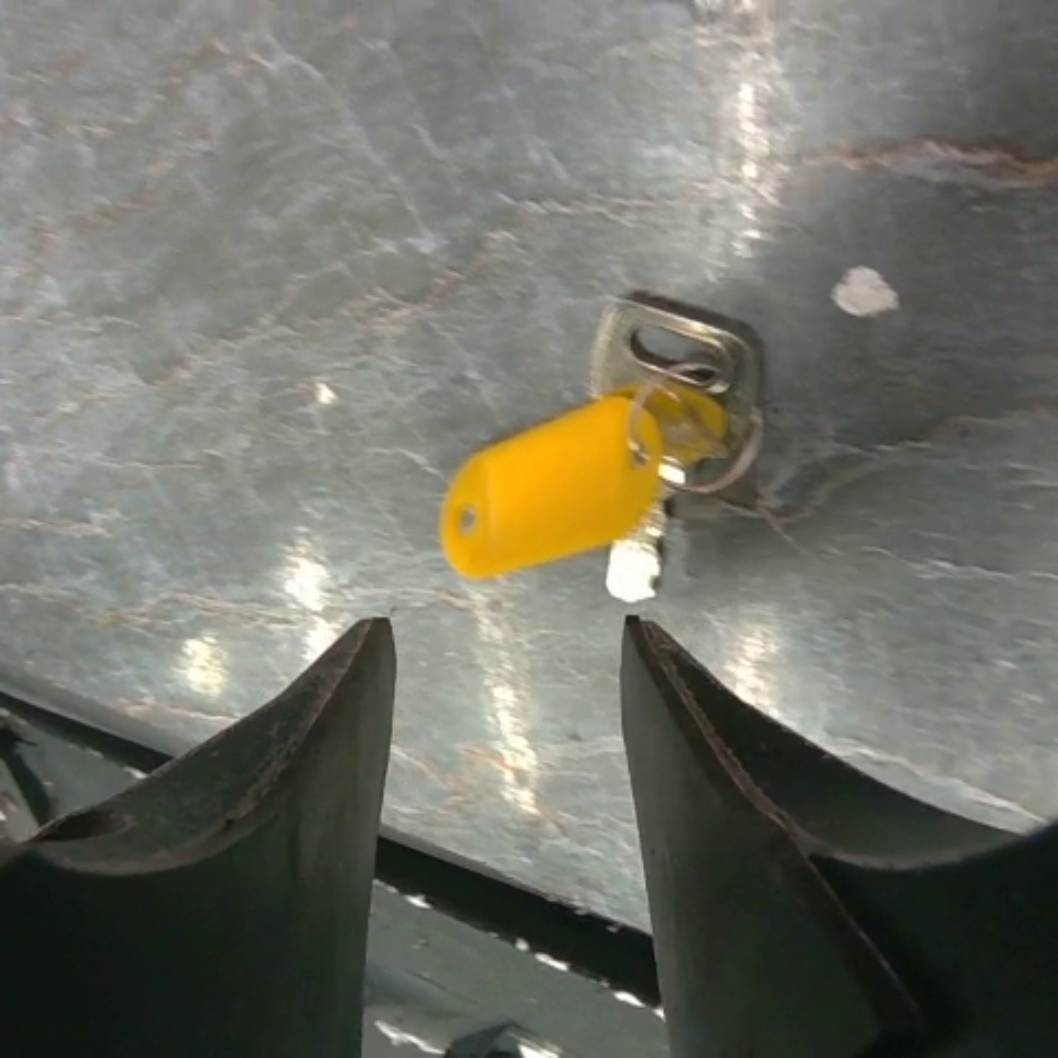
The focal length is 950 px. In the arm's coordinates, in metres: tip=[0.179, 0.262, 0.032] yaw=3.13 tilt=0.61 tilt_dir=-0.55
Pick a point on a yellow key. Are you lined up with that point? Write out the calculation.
Yellow key: at (552, 494)
Spot straight below the gripper: (577, 566)
Error right in the image ≈ 0.001 m
Error up in the image ≈ 0.020 m
Image right, in the arm's axes = (cos(yaw), sin(yaw)) = (cos(3.13), sin(3.13)) = (-1.000, 0.012)
Image up, in the arm's axes = (-sin(yaw), cos(yaw)) = (-0.012, -1.000)
Move = error right · image right + error up · image up = 0.001 · (-1.000, 0.012) + 0.020 · (-0.012, -1.000) = (-0.001, -0.020) m
Goal = tip + move = (0.179, 0.262) + (-0.001, -0.020) = (0.178, 0.242) m
Distance to move = √((-0.001)² + (-0.020)²) = 0.02002 m
Lined up (within 0.02 m)? 0.02002 ≥ 0.02, so no
